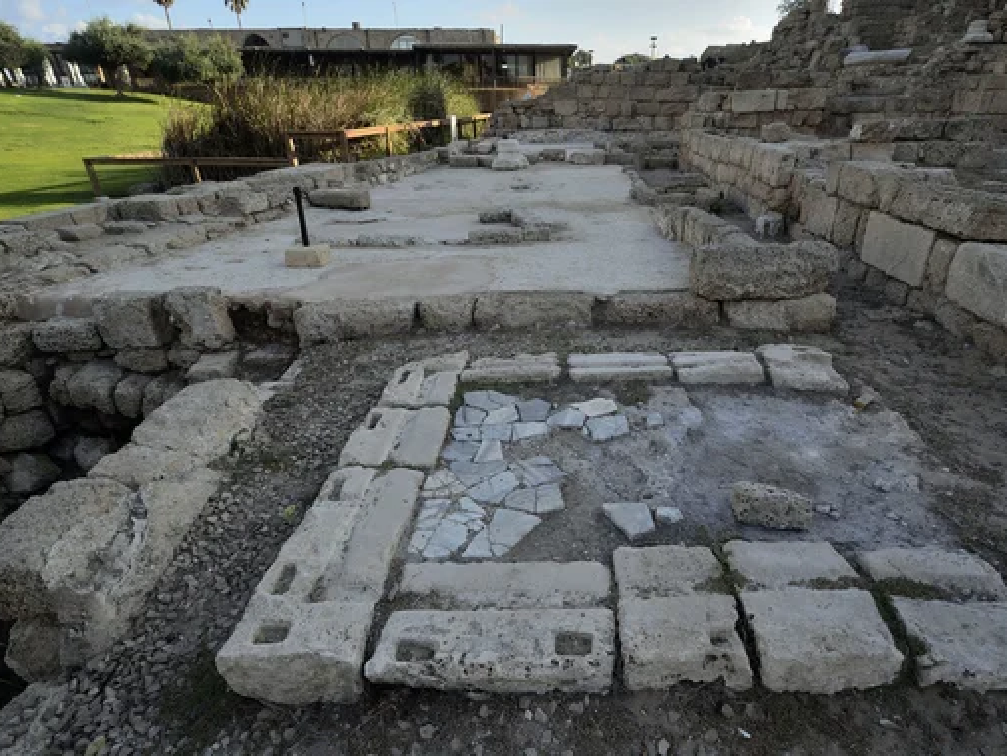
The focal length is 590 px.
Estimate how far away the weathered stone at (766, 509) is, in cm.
258.6
